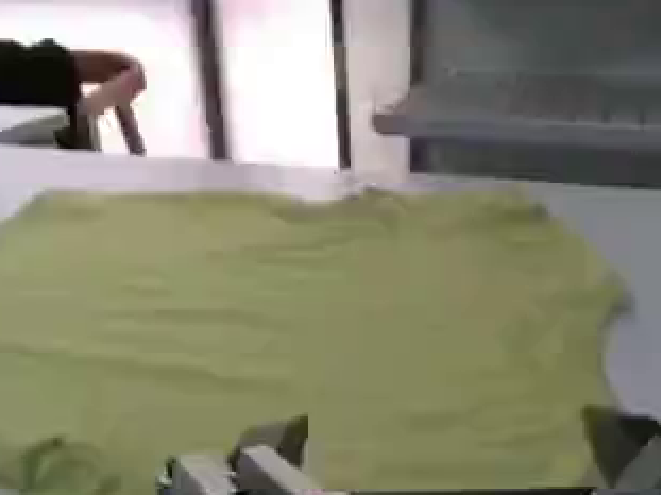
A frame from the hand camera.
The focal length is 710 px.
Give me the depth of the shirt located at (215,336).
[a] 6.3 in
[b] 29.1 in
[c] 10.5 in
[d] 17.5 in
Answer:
d
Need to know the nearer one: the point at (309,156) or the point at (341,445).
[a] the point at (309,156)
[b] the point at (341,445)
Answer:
b
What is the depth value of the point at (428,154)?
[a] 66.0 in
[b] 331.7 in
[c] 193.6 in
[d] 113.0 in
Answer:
a
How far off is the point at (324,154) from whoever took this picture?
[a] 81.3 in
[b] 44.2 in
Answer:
a
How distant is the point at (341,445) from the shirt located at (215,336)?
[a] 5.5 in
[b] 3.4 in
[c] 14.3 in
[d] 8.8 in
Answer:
a
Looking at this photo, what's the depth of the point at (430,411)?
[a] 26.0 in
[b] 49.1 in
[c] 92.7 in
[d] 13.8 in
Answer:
d
